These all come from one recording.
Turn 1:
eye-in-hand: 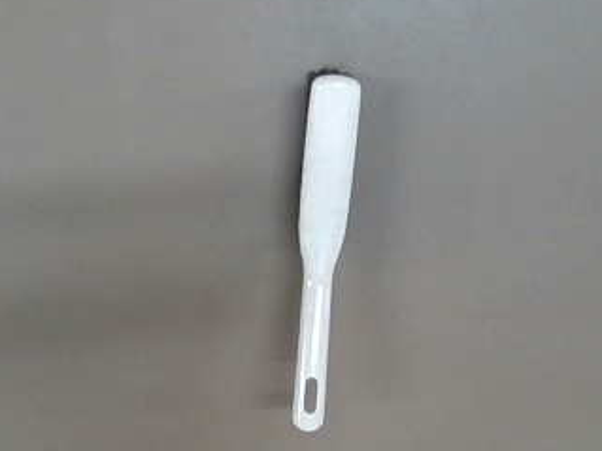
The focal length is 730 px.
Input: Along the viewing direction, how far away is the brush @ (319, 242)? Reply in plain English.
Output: The distance from the camera to the brush @ (319, 242) is 23.0 inches.
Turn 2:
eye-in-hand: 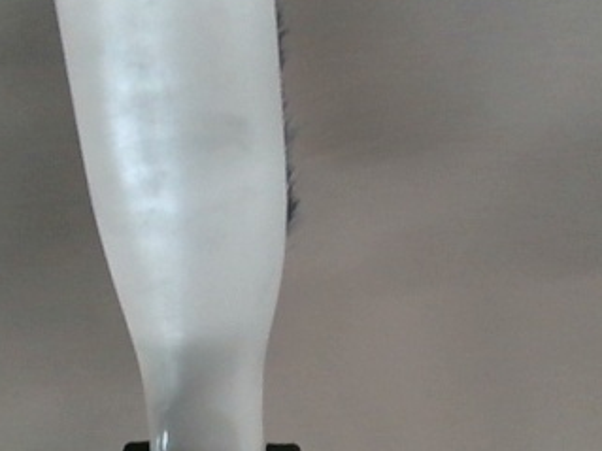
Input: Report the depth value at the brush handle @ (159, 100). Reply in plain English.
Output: The range from the camera to the brush handle @ (159, 100) is 4.8 inches.
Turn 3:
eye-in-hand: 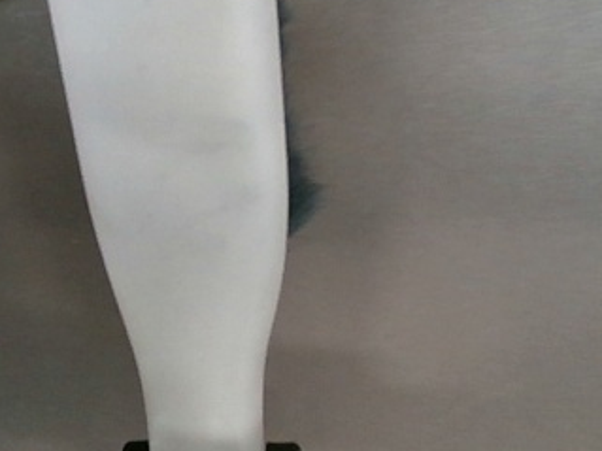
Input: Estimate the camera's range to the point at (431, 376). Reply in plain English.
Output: The camera is separated from the point at (431, 376) by 7.5 inches.
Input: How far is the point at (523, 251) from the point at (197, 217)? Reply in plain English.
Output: Measured in 3D, the distance from the point at (523, 251) to the point at (197, 217) is 3.5 inches.
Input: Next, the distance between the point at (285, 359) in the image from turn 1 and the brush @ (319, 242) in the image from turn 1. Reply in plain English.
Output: The direct distance between the point at (285, 359) in the image from turn 1 and the brush @ (319, 242) in the image from turn 1 works out to 5.0 inches.
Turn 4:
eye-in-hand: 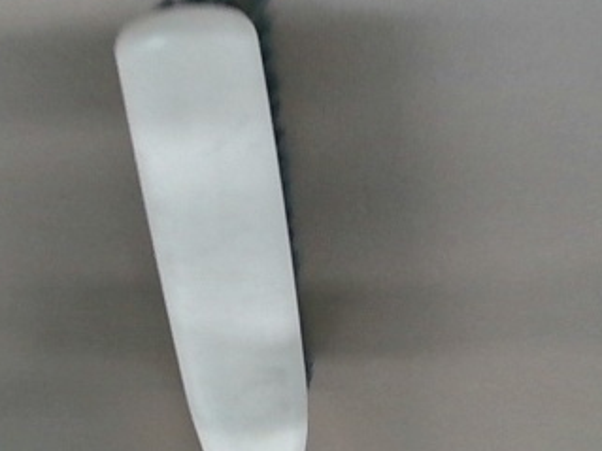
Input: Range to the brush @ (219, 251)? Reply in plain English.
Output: From the viewpoint of this photo, the brush @ (219, 251) is 8.3 inches away.
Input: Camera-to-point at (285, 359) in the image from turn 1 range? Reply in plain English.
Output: The point at (285, 359) in the image from turn 1 is at a depth of 25.5 inches.
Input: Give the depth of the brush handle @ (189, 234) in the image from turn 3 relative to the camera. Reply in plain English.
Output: The distance between the camera and the brush handle @ (189, 234) in the image from turn 3 comes out to 5.1 inches.
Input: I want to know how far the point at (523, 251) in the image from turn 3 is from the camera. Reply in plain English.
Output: The estimated depth of the point at (523, 251) in the image from turn 3 from the camera is 7.1 inches.
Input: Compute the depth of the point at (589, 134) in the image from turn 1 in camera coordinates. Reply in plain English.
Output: The point at (589, 134) in the image from turn 1 lies at roughly 24.0 inches from the camera.
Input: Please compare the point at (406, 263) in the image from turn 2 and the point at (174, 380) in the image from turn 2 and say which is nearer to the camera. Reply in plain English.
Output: Comparing the point at (406, 263) in the image from turn 2 with the point at (174, 380) in the image from turn 2, the nearer to the camera is the point at (174, 380) in the image from turn 2.
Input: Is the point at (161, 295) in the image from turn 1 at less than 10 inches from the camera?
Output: no
